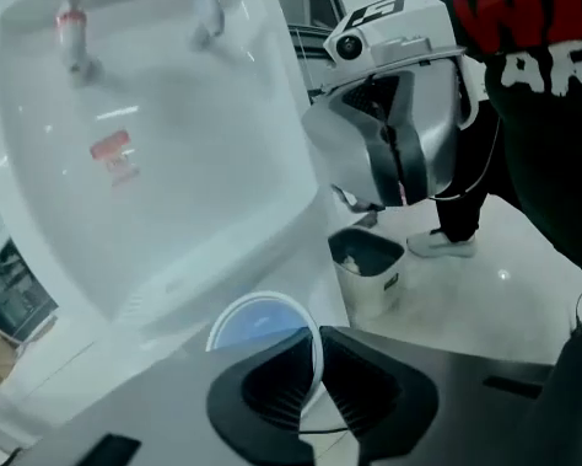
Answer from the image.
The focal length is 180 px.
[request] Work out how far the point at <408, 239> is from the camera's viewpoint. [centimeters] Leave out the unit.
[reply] 67.2
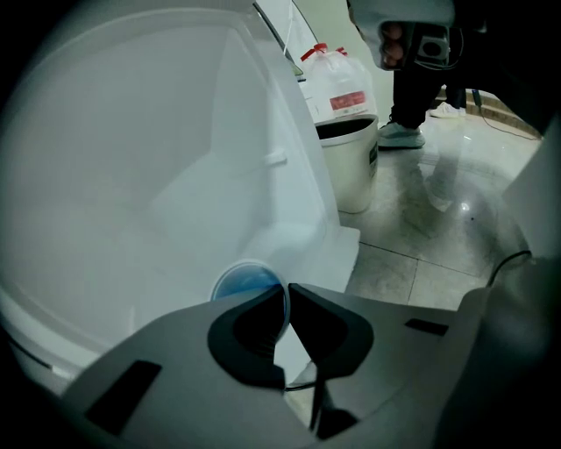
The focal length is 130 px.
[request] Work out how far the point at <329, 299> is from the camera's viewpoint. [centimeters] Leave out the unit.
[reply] 6.9
